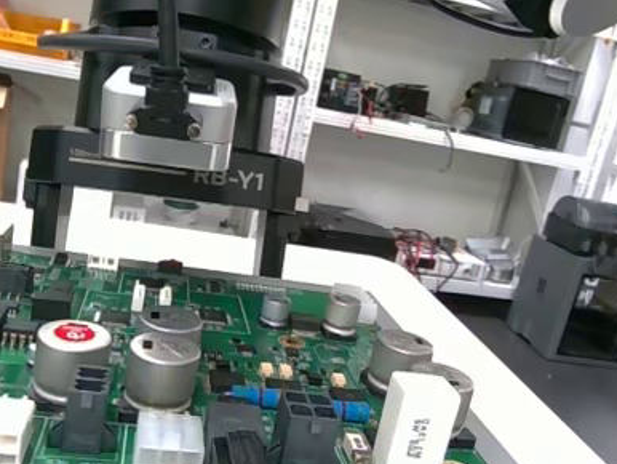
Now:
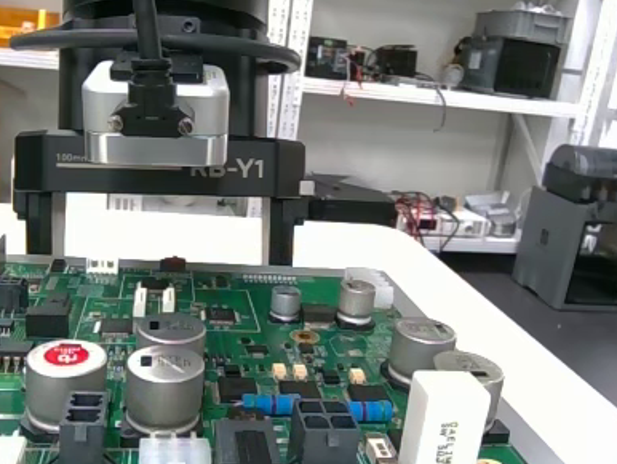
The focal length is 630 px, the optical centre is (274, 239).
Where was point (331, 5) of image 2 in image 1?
[349, 40]
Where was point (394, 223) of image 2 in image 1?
[392, 258]
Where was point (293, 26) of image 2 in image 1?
[309, 56]
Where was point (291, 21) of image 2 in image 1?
[308, 52]
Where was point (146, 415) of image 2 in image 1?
[144, 393]
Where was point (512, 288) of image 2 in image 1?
[505, 334]
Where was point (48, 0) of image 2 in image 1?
[72, 11]
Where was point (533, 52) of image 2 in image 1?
[543, 102]
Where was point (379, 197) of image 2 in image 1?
[380, 232]
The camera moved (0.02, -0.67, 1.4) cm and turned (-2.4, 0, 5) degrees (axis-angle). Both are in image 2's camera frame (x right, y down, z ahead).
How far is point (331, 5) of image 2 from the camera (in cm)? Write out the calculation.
Same point in image 1: (349, 40)
Lens distortion: small
With the camera's turn undone = (349, 40) rotated by (2.4, 0, -5) degrees = (331, 5)
Disparity in x = 331 − 331 = 0 px, too small to triangulate
Depth by eye ≈ 285.7 cm
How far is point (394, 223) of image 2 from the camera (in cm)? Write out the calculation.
Same point in image 1: (392, 258)
Lens distortion: small
With the camera's turn undone = (392, 258) rotated by (2.4, 0, -5) degrees = (392, 221)
Disparity in x = 392 − 394 = -2 px, too small to triangulate
Depth by eye ≈ 287.2 cm
